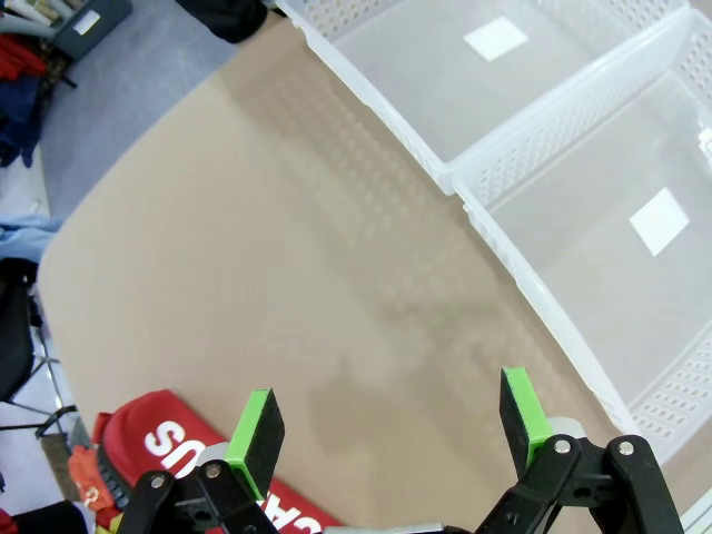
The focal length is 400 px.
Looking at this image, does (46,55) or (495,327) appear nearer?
(495,327)

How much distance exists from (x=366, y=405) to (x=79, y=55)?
2.84 m

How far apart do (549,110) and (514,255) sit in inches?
3.83

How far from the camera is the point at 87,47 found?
1879 millimetres

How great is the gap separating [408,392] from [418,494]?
0.264ft

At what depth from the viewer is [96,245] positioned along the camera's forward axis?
373mm

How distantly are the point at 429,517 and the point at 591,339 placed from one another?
0.18 metres

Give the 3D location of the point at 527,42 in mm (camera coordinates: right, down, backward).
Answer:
(152, -206, -297)

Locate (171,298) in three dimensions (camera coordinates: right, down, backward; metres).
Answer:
(-0.168, 0.022, -0.339)

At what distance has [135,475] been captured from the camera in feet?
0.74

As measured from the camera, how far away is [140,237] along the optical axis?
1.173ft

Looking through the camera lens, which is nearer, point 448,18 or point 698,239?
point 698,239

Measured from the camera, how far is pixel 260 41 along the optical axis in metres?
0.36

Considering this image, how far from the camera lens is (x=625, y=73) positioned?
0.749ft

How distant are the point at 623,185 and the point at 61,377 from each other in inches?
79.70

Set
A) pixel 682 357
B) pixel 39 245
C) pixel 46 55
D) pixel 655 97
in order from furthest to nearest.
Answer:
1. pixel 46 55
2. pixel 39 245
3. pixel 655 97
4. pixel 682 357

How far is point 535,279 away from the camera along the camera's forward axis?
0.20 m

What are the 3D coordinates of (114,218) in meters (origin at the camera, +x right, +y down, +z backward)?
(-0.258, -0.059, -0.371)

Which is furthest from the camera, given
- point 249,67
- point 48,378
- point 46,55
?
point 46,55

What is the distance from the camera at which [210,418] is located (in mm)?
313

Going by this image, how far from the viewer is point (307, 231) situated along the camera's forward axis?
0.32 m

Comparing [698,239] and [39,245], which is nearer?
[698,239]

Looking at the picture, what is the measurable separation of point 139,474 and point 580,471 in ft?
0.90
